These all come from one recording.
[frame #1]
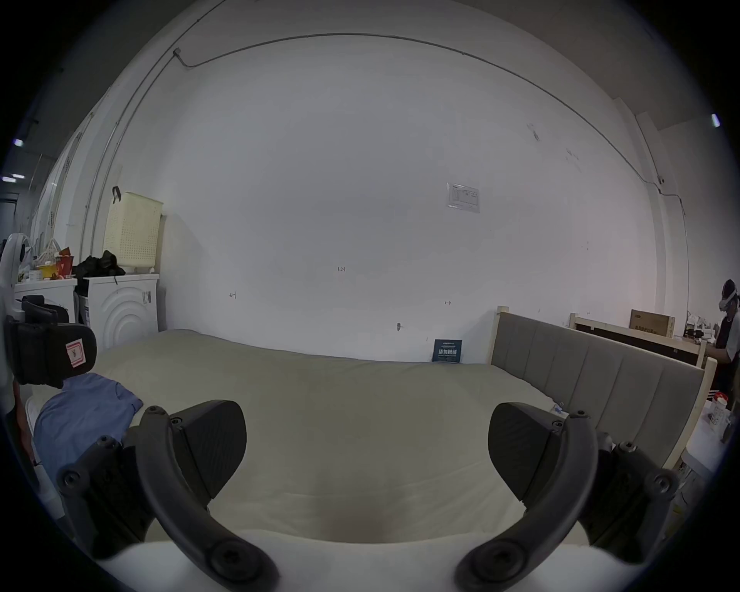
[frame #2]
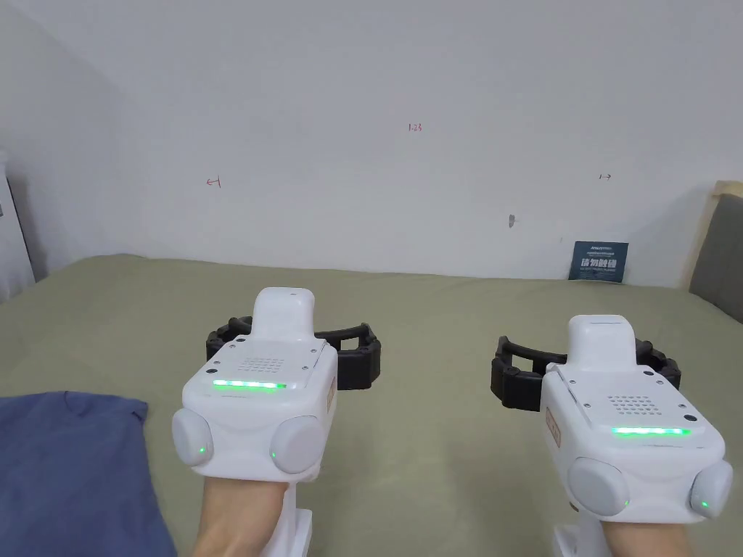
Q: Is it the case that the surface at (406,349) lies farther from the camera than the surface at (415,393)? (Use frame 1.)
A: Yes.
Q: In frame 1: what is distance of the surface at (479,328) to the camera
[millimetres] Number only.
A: 1192
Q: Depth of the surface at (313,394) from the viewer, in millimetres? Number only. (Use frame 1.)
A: 700
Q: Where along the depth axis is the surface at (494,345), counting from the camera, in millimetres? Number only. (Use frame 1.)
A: 1113
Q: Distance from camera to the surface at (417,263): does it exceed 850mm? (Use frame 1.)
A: Yes.
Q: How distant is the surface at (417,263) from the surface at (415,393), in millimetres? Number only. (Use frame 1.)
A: 678
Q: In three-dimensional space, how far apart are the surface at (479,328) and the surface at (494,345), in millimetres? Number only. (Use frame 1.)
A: 139
